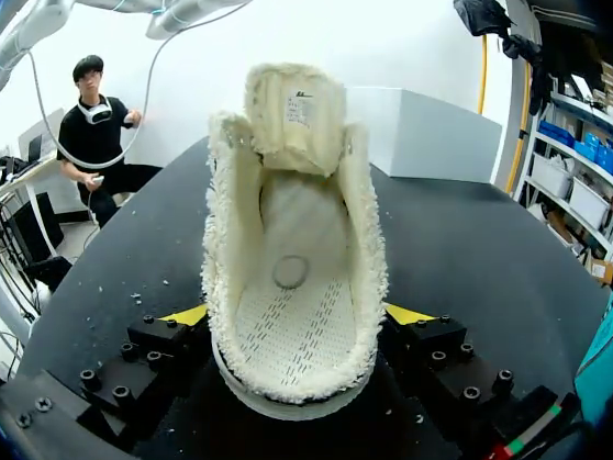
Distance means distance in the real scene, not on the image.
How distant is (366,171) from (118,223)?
25.1cm

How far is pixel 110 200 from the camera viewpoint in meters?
0.80

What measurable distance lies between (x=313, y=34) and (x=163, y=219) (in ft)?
4.07

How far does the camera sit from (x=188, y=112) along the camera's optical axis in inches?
44.72

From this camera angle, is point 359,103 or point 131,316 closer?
point 131,316

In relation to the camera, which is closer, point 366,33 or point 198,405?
point 198,405

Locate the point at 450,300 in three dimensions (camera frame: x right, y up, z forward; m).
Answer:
(0.104, -0.051, 0.138)

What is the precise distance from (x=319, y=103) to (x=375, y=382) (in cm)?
17.3

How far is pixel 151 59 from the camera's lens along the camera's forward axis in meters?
0.90

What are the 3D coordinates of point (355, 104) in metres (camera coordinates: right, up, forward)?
(0.103, 0.258, 0.424)

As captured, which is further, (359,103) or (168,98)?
(168,98)

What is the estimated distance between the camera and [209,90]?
1063mm

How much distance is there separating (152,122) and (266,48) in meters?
0.87

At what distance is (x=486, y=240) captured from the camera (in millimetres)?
204

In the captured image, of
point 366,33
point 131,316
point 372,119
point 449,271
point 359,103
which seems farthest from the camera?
point 366,33

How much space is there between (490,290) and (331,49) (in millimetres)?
1281

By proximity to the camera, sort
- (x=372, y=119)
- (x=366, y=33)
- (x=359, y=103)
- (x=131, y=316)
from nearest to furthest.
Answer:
1. (x=131, y=316)
2. (x=372, y=119)
3. (x=359, y=103)
4. (x=366, y=33)

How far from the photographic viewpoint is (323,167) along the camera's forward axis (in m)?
0.17

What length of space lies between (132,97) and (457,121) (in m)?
1.72

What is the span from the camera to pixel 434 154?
335mm

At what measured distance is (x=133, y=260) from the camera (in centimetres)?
15.0

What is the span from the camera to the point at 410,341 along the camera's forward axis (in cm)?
7.2

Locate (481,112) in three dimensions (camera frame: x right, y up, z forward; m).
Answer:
(1.053, 0.688, 0.952)
